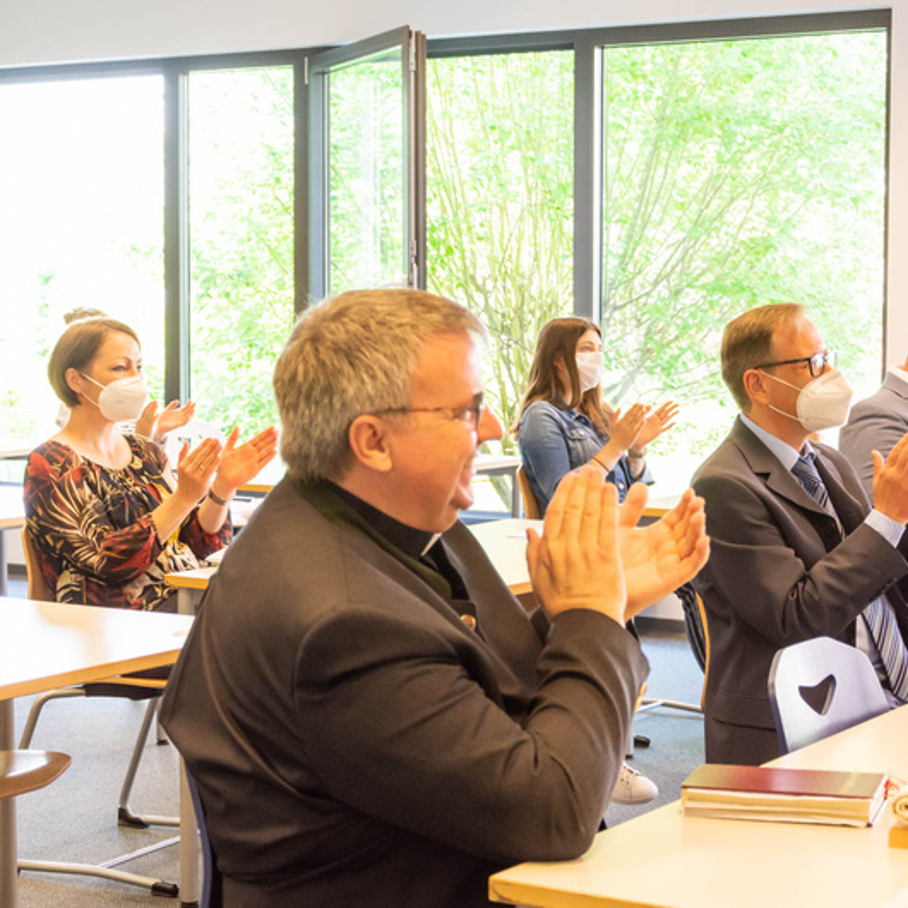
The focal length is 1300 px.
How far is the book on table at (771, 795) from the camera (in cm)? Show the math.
Edge pixels: (681, 788), (885, 799)
Physical size ~ 23.1 cm
Apparent size = sqrt((885 - 681)**2 + (799 - 788)**2) = 204 px
Distance from the camera = focal length * physical size / apparent size = 1300 * 23.1 / 204 = 147.2 cm
